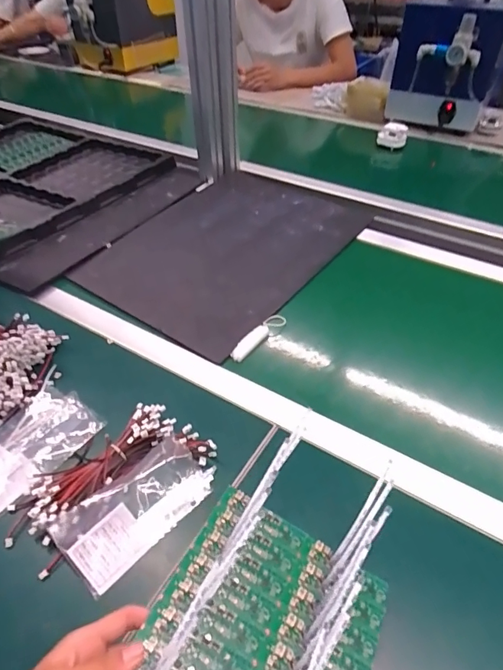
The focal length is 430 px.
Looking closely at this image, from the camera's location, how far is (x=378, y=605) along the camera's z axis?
0.367 m

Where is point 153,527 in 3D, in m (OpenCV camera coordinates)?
(-0.097, 0.192, 0.433)

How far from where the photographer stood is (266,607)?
0.346 meters

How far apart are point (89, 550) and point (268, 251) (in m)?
0.525

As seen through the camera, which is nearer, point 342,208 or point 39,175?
point 342,208

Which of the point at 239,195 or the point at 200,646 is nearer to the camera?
the point at 200,646

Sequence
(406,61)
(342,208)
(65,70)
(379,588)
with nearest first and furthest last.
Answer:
(379,588) < (342,208) < (406,61) < (65,70)

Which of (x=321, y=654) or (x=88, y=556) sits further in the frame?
(x=88, y=556)

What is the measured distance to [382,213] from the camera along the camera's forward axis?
841 mm

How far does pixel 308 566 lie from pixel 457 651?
154 mm

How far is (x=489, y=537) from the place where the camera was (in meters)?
0.412

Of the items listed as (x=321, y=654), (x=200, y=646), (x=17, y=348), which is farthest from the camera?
(x=17, y=348)

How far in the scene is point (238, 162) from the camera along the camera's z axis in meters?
1.014

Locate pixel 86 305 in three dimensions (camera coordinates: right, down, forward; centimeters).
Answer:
(-25.7, -4.7, 68.1)

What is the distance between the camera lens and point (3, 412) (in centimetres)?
52.4

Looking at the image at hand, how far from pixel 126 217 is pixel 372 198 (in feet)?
1.594

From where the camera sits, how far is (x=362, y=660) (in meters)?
0.335

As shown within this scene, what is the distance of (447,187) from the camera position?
128.2cm

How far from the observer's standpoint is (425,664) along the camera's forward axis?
38.0cm

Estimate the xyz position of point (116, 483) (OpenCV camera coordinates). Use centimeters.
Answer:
(-14.1, 15.4, 45.4)

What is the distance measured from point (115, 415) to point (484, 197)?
130.2 centimetres

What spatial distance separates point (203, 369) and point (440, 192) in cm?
106.9

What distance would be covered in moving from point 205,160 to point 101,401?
27.48 inches
